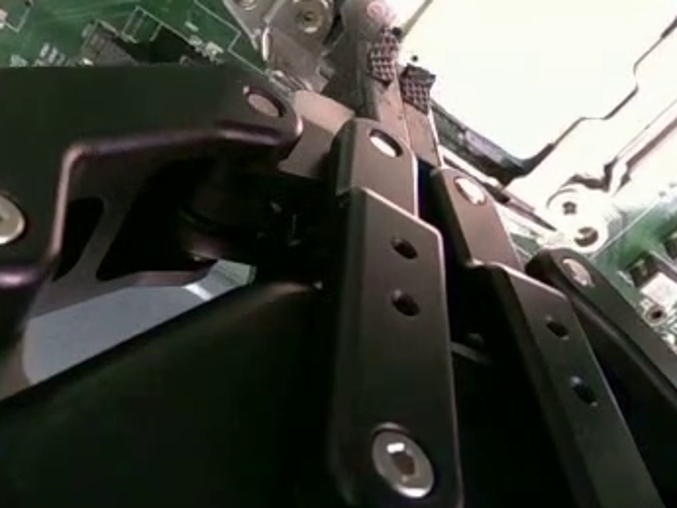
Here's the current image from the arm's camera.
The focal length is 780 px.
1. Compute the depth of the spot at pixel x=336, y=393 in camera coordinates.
Approx. 7 cm
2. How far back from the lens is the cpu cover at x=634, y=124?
Approx. 16 cm
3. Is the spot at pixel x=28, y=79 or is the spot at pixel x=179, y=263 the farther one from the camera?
The spot at pixel x=179, y=263
